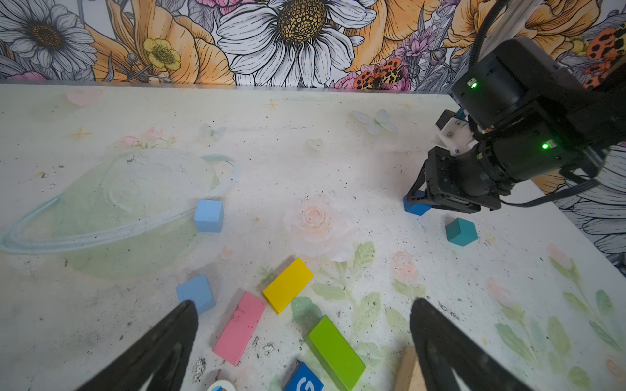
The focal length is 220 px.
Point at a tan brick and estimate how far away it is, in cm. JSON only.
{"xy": [406, 369], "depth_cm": 24.4}
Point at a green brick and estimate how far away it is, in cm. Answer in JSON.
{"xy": [335, 350], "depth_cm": 23.1}
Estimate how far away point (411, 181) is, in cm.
43.9
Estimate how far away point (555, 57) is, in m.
0.527
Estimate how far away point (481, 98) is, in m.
0.227
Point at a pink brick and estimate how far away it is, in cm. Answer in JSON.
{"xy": [240, 328], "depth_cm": 23.6}
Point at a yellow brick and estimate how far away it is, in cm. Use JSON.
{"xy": [288, 285], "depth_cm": 27.0}
